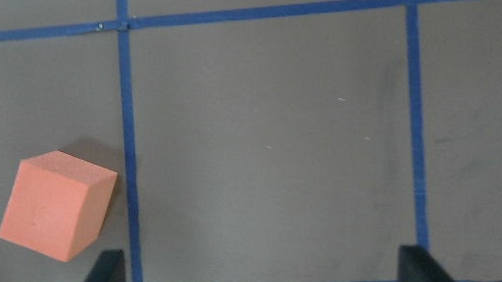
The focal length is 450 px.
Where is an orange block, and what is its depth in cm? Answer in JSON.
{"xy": [57, 206], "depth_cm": 33.3}
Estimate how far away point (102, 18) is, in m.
0.386
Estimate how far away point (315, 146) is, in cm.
37.1
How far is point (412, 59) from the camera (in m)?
0.362
